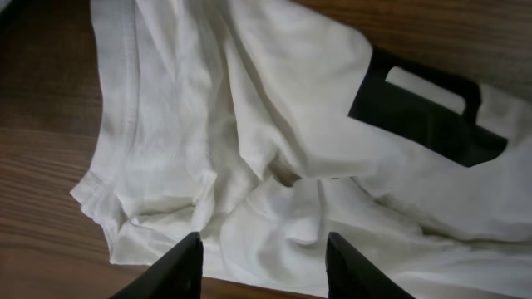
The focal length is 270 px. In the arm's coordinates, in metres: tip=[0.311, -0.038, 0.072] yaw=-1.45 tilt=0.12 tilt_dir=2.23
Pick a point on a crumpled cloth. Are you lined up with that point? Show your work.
Crumpled cloth: at (249, 149)
Where the gripper would land: (279, 139)
Error right in the image ≈ -0.018 m
Error up in the image ≈ -0.008 m
Image right, in the arm's axes = (cos(yaw), sin(yaw)) = (cos(-1.45), sin(-1.45)) = (0.121, -0.993)
Image up, in the arm's axes = (-sin(yaw), cos(yaw)) = (0.993, 0.121)
Move = error right · image right + error up · image up = -0.018 · (0.121, -0.993) + (-0.008) · (0.993, 0.121) = (-0.010, 0.017) m
New position = tip + move = (0.311, -0.038) + (-0.010, 0.017) = (0.301, -0.021) m
Length of the move = √((-0.010)² + 0.017²) = 0.01972 m
Lined up (within 0.02 m)? 0.01972 < 0.02, so yes
